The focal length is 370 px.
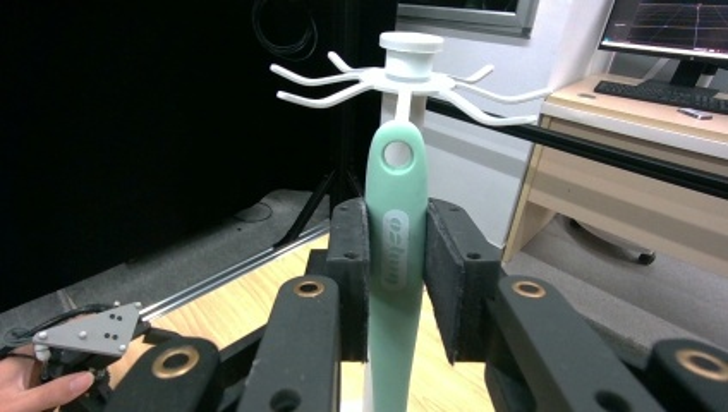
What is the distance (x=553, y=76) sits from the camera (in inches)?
49.11

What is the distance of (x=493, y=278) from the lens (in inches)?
2.95

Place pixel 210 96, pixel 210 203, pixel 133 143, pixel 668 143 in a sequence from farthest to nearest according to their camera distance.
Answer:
pixel 210 203
pixel 210 96
pixel 133 143
pixel 668 143

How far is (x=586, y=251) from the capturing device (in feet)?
5.69

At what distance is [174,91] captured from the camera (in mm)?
1283

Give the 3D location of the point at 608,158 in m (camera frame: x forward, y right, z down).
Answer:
(0.932, 0.620, -0.122)

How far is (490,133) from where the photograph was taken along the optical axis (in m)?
1.46

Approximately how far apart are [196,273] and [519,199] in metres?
1.35

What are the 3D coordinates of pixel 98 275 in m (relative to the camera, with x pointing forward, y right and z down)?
(1.466, -1.046, 0.272)

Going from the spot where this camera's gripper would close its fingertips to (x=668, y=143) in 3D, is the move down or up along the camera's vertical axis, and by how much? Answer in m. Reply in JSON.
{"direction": "up", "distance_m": 0.191}

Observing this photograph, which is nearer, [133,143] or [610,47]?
[133,143]

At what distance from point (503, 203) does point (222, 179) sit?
3.885ft

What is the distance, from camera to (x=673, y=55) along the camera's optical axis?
4.227 ft

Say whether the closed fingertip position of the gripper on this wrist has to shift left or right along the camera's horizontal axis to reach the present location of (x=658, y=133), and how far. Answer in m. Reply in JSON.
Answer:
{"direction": "right", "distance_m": 0.845}

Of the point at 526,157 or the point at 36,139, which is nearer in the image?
the point at 36,139

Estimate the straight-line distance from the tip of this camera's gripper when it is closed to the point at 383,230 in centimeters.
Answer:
0.8

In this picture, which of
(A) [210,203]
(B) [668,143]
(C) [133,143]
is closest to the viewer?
(B) [668,143]

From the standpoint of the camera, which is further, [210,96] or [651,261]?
[651,261]

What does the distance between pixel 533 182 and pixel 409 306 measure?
58.59 inches

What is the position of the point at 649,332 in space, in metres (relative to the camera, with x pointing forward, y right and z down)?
(1.336, 1.039, 0.453)

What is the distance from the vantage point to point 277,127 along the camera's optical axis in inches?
66.44

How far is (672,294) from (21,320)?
2.45 m

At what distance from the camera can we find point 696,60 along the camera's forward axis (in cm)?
125.6

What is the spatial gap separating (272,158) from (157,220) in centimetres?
55.7

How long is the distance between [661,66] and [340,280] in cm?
210.3

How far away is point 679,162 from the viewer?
3.540ft

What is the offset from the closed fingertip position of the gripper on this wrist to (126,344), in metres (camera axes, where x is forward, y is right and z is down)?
(0.241, -0.235, 0.123)
